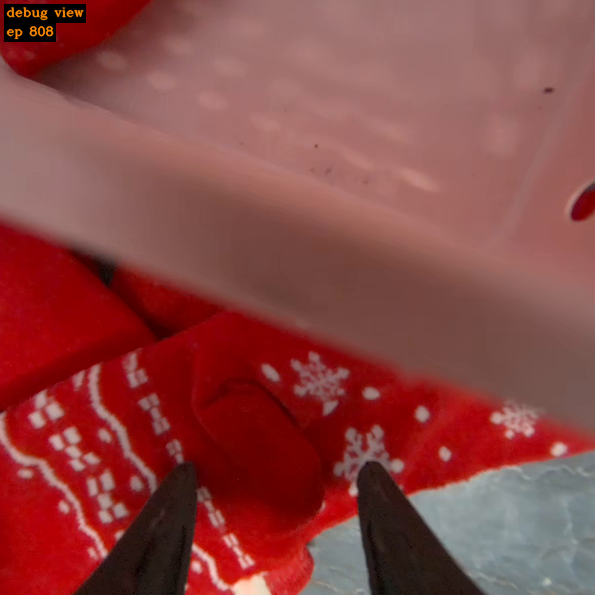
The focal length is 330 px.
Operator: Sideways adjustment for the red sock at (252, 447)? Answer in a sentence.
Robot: I'd say 0.2 in left.
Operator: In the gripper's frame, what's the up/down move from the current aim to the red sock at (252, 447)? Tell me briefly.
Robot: 0.6 in up in the tool frame.
